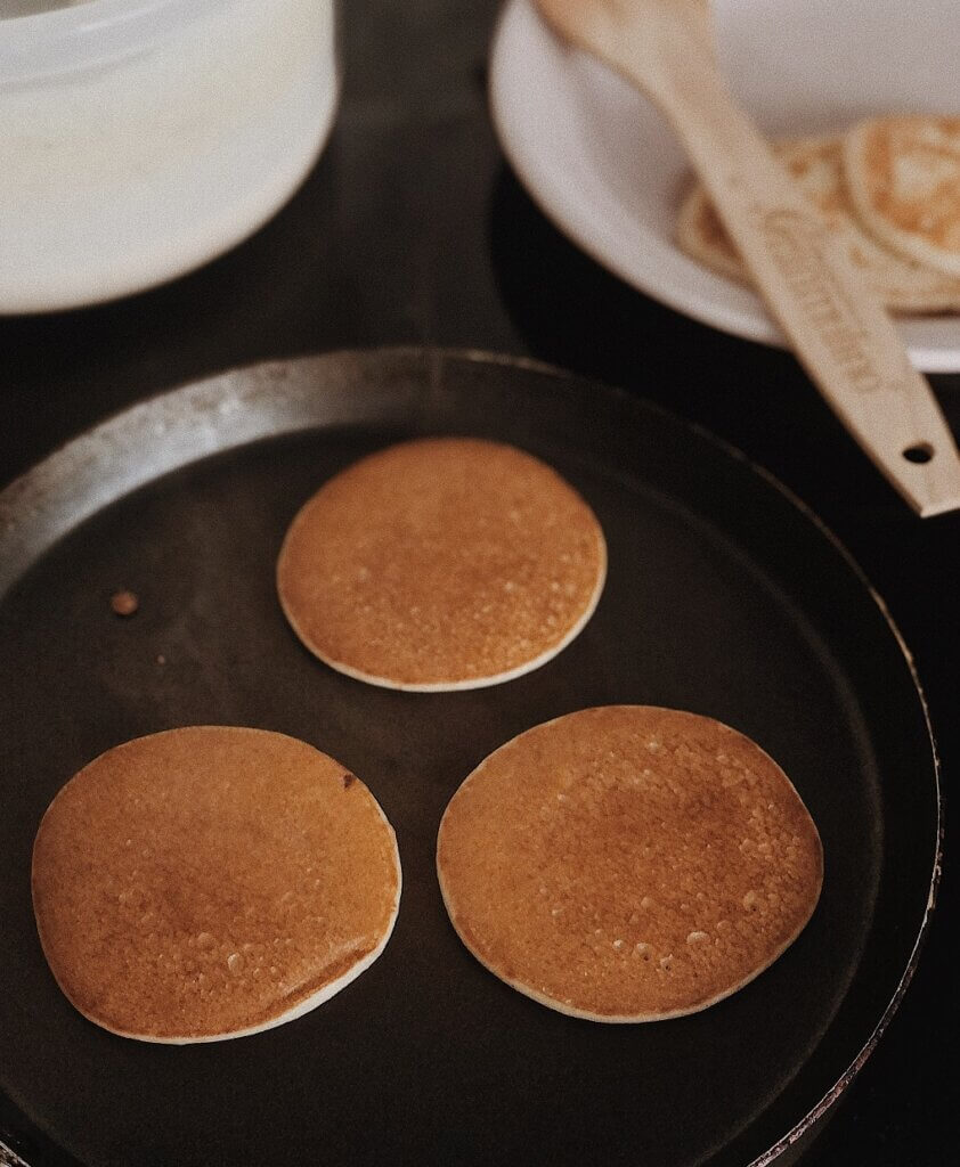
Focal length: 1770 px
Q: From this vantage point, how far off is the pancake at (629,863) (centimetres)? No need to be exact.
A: 45 cm
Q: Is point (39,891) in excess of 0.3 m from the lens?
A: yep
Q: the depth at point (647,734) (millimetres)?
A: 472 mm
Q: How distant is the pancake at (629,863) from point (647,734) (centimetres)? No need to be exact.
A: 4 cm
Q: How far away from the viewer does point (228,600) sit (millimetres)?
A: 503 mm
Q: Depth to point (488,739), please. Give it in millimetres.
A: 478 mm
